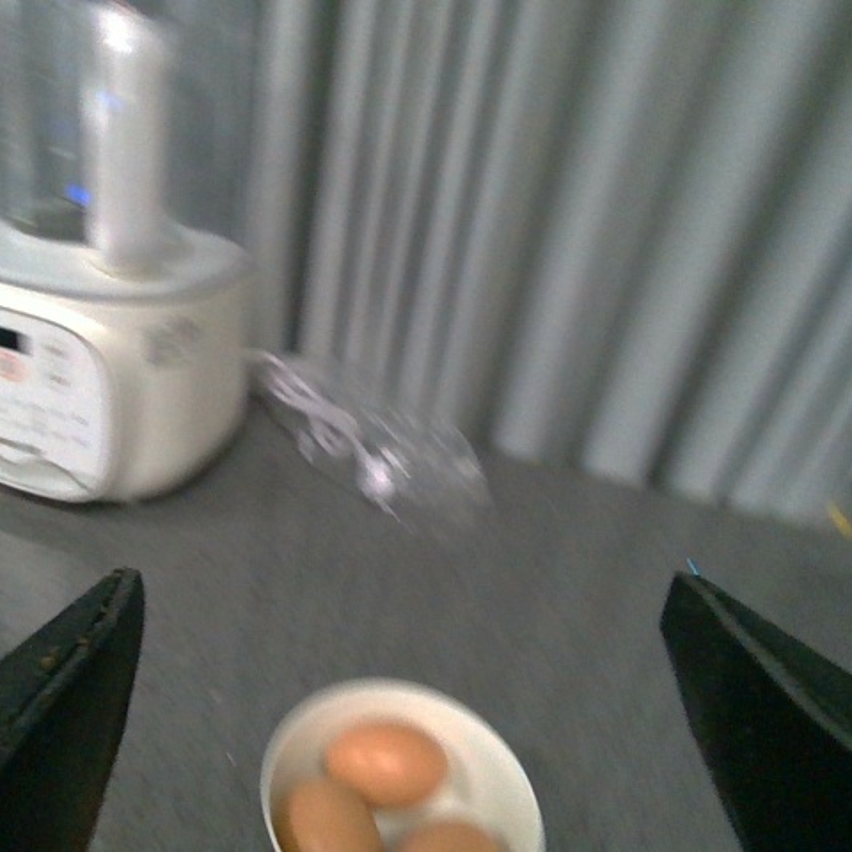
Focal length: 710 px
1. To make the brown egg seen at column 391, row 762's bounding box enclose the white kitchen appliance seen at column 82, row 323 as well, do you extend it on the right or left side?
left
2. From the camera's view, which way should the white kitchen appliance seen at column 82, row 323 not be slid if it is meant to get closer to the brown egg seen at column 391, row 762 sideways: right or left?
left
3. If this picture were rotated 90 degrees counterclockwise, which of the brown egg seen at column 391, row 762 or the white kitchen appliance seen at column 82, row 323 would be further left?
the white kitchen appliance
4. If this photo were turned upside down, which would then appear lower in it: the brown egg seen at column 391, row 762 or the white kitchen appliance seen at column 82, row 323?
the white kitchen appliance
